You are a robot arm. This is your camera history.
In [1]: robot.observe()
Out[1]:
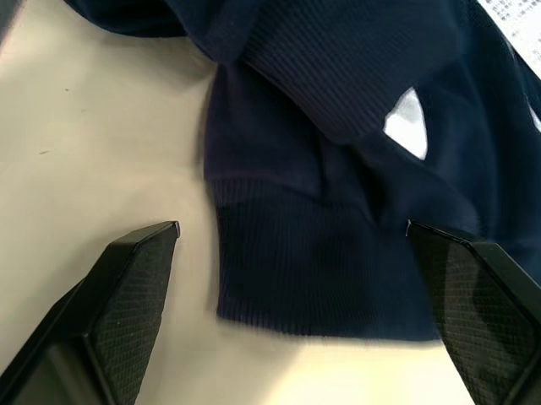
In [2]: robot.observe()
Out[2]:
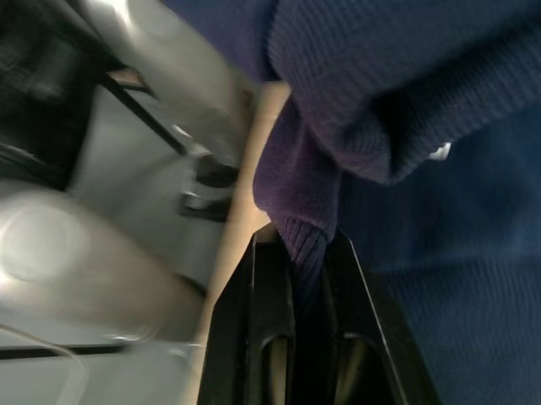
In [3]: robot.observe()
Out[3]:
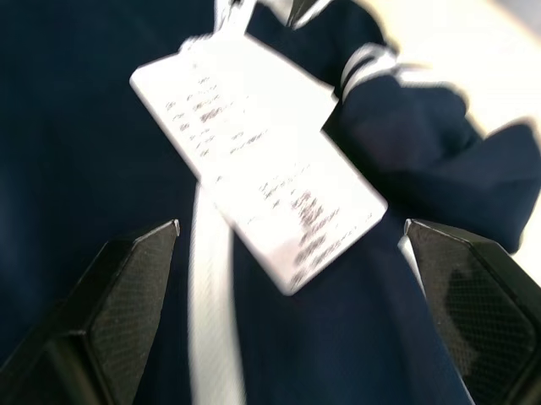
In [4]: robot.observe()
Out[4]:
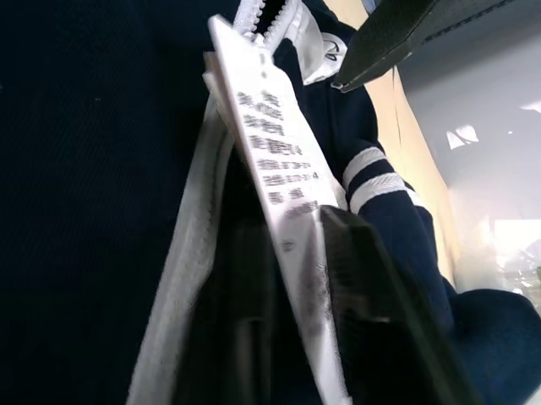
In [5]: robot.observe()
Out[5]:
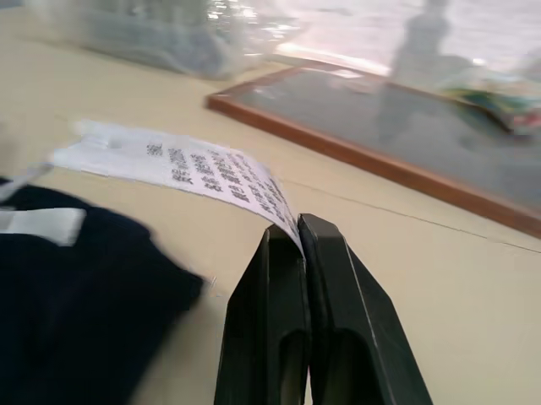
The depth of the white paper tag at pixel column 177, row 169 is 7.6 cm.
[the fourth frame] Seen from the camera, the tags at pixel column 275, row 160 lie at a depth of 8.6 cm.
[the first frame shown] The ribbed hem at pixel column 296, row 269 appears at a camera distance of 10.3 cm.
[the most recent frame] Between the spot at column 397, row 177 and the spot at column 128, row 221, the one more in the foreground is the spot at column 128, row 221.
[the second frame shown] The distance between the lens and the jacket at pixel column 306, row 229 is 7.2 cm.
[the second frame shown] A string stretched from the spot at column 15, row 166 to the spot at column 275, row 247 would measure 29.3 cm.
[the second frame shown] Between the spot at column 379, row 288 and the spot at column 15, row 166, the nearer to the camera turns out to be the spot at column 379, row 288.
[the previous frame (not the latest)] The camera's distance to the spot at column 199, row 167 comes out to 9.1 cm.
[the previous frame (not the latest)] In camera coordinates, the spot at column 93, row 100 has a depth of 7.3 cm.
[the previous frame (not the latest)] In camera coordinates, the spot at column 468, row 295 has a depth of 16.1 cm.
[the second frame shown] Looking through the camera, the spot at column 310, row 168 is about 7.6 cm away.
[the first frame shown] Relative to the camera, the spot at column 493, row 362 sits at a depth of 6.5 cm.
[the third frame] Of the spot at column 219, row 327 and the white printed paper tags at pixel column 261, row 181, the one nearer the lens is the spot at column 219, row 327.
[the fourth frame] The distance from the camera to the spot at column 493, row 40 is 77.3 cm.
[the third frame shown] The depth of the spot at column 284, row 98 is 18.4 cm.
